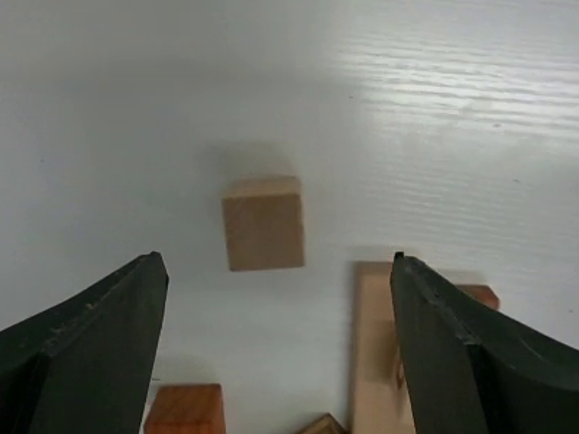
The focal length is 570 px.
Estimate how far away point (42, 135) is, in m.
0.238
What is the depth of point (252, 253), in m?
0.220
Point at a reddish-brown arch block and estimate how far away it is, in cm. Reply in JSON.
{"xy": [184, 421], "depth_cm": 24.0}
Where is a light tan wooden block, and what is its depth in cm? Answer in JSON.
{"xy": [264, 229], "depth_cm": 21.7}
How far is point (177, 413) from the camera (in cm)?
24.6
